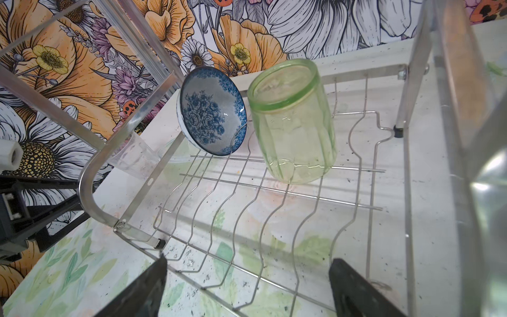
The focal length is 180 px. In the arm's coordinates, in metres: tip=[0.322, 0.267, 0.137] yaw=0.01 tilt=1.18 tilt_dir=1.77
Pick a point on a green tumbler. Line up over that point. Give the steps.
Green tumbler: pixel (293, 128)
Going straight down, the gripper lands at: (296, 293)
Gap right in the picture ≈ 0.040 m
Gap up in the picture ≈ 0.097 m
Picture right, in the arm's axes = (cos(yaw), sin(yaw)) = (cos(0.01), sin(0.01)) = (1.000, 0.010)
Picture up, in the arm's axes = (-sin(yaw), cos(yaw)) = (-0.010, 1.000)
Move = gap right × picture right + gap up × picture up = 0.040 × (1.000, 0.010) + 0.097 × (-0.010, 1.000) = (0.039, 0.097) m
New position = tip + move = (0.322, 0.267) + (0.039, 0.097) = (0.361, 0.364) m
Length of the move = √(0.039² + 0.097²) = 0.105 m
Lined up before the move (within 0.02 m)? 0.105 ≥ 0.02, so no
